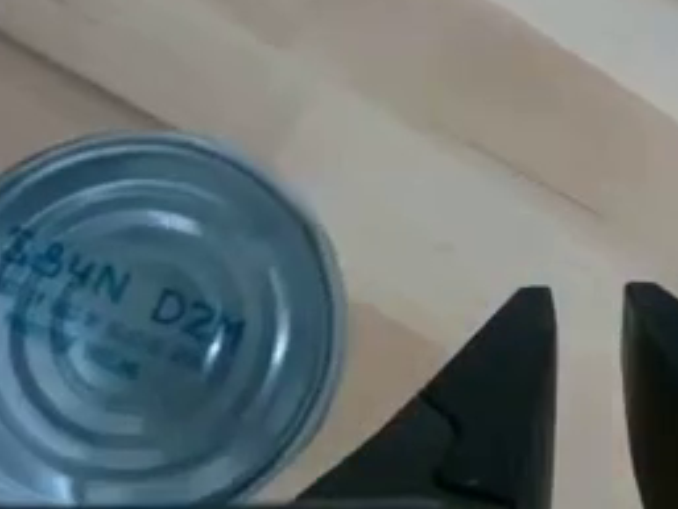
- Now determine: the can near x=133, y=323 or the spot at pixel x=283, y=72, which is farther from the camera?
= spot at pixel x=283, y=72
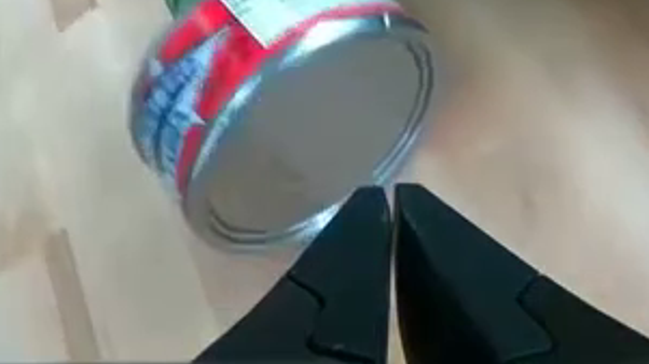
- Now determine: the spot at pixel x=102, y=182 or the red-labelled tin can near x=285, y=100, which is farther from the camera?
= spot at pixel x=102, y=182
